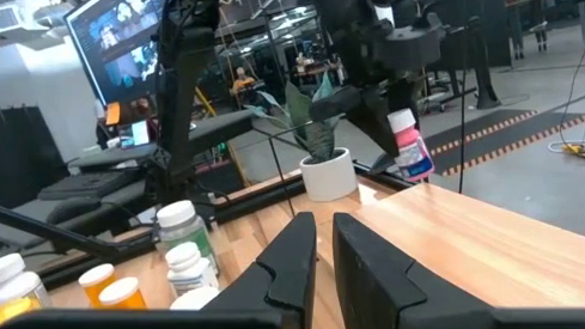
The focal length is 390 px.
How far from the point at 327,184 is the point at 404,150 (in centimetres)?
27.5

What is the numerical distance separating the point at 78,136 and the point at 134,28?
390.5 cm

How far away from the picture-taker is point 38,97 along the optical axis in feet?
14.065

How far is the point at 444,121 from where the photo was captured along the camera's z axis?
3734mm

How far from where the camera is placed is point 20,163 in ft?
12.914

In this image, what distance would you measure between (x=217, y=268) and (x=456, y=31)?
3637 millimetres

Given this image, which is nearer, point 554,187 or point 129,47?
point 129,47

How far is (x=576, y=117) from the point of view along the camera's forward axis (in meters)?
2.866

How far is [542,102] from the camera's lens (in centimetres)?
342.8

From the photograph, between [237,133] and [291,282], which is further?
[237,133]

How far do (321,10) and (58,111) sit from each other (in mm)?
4821

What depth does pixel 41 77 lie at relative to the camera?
4.258 m

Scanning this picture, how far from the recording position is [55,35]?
4.241 metres

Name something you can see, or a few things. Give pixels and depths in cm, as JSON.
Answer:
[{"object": "bottle", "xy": [410, 148], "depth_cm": 44.4}]

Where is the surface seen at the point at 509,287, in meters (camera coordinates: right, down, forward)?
(0.175, 0.099, 0.312)

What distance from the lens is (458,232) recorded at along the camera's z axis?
0.404m

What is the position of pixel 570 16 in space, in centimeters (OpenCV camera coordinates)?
(332.3, -177.4, 457.9)

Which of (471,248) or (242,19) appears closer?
(471,248)
